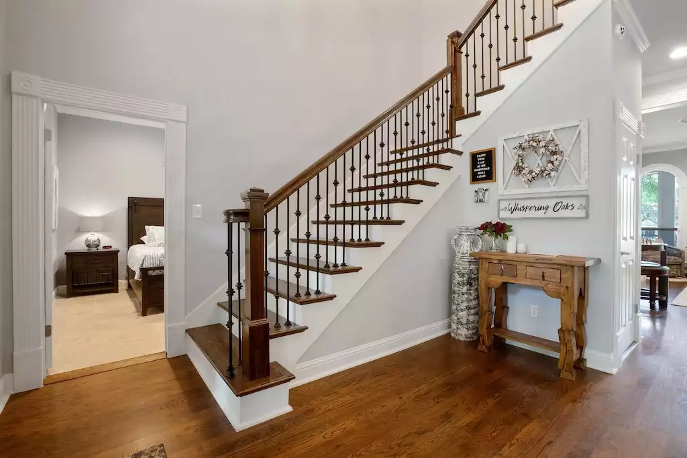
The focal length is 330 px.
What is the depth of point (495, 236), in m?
3.06
